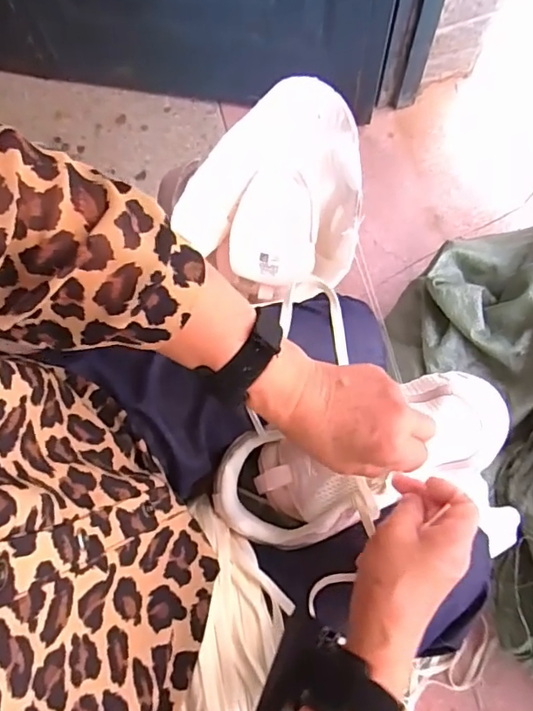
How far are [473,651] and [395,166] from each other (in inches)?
32.14

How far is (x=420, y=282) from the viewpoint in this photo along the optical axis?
0.794 m

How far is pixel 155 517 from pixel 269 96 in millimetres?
372

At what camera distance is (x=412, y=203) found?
38.35 inches

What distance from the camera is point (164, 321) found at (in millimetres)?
297

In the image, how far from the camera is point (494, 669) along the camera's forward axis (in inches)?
30.10

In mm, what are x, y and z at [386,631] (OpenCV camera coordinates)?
(69, 158, 306)

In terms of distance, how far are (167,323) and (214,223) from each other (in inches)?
11.14

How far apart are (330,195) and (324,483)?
27.9cm

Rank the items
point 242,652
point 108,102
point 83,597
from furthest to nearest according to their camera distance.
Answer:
point 108,102
point 242,652
point 83,597

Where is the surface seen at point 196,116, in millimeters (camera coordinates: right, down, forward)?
(-137, -467, 1048)

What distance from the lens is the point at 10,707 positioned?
0.192 metres

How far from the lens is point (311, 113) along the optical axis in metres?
0.504

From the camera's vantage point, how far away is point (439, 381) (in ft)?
1.586

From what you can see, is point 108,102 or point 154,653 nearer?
point 154,653

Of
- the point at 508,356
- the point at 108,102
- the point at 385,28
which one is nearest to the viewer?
the point at 508,356

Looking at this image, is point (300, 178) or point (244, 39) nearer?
point (300, 178)

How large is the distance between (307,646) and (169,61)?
989 millimetres

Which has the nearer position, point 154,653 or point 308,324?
point 154,653

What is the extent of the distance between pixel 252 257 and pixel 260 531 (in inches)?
10.80

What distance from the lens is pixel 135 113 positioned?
106.1cm

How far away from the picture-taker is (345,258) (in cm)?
54.2

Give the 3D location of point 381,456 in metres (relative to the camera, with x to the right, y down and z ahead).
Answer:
(0.072, 0.063, 0.337)
